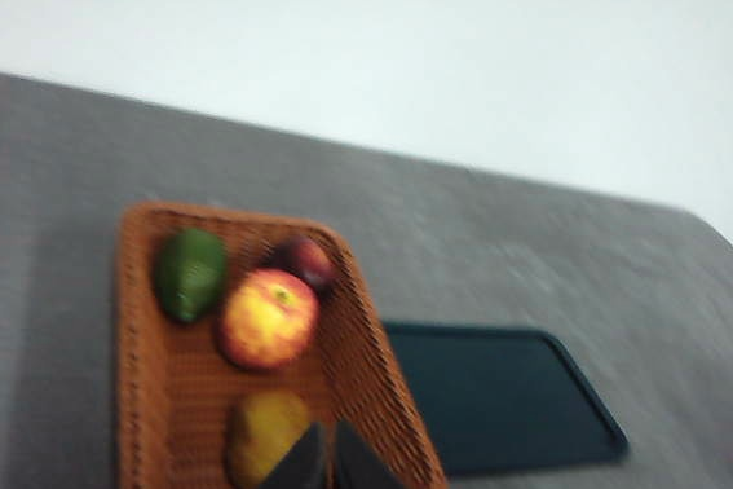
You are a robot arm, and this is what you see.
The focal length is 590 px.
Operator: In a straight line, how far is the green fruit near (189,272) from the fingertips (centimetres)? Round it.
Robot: 33 centimetres
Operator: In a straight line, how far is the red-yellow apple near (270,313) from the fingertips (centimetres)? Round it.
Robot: 29 centimetres
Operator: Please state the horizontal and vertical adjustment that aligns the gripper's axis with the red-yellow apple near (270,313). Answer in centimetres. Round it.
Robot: 4 centimetres to the left; 8 centimetres down
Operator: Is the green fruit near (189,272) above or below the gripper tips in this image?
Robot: above
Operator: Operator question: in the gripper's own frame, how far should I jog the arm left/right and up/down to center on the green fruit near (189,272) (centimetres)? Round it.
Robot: 11 centimetres to the left; 6 centimetres down
